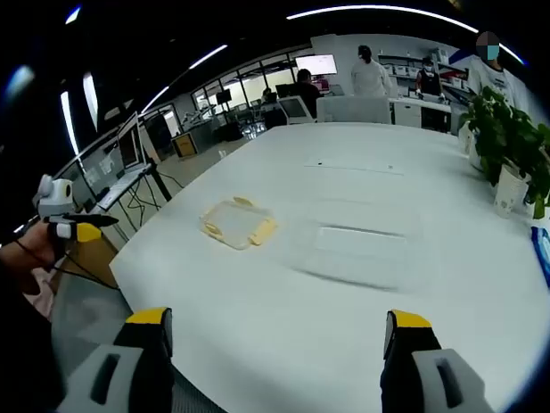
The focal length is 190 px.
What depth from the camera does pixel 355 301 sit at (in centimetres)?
20.5

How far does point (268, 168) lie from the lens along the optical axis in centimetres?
61.4

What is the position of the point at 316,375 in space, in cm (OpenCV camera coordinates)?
(4.6, 18.3, 14.0)

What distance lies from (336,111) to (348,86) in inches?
96.07

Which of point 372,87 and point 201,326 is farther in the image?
point 372,87

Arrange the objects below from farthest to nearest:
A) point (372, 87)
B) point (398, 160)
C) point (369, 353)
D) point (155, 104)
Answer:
point (155, 104), point (372, 87), point (398, 160), point (369, 353)

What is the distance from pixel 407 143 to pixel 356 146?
0.765 ft

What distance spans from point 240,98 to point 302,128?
539.7 centimetres

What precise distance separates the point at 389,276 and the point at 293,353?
6.56 inches

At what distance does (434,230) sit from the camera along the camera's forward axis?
0.809 ft

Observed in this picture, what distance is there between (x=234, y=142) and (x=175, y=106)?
3.163 m

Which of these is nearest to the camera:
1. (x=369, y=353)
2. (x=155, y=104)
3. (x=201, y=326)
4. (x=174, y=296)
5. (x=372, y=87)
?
(x=369, y=353)

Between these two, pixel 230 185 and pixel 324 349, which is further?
pixel 230 185

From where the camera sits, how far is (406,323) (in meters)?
0.066

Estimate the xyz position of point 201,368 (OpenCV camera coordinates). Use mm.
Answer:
(-100, 211, 164)

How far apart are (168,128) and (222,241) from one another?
270.02 inches

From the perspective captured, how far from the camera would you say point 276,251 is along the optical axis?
0.312 m

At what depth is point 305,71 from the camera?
6.469ft

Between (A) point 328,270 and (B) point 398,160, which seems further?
(B) point 398,160

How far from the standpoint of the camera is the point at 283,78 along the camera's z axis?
468.7 cm

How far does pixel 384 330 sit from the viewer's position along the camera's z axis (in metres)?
0.159

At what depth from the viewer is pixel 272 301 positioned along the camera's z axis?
0.778ft

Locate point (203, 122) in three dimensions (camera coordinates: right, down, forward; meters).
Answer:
(-2.034, -2.442, 4.757)
